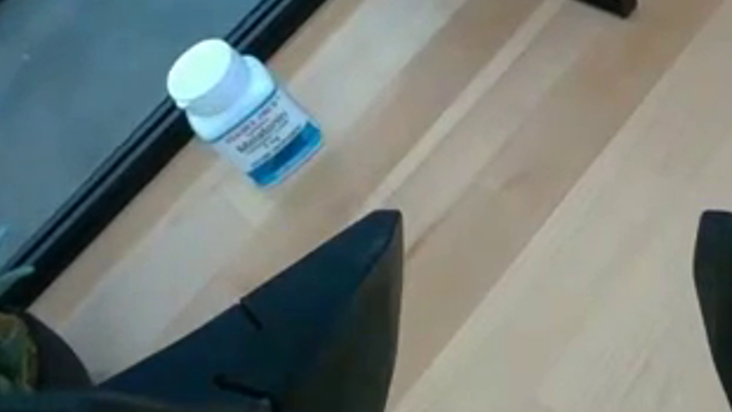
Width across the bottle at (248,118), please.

4.7 centimeters

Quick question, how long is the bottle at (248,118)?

9.1 centimeters

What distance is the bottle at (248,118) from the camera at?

40.7 centimeters

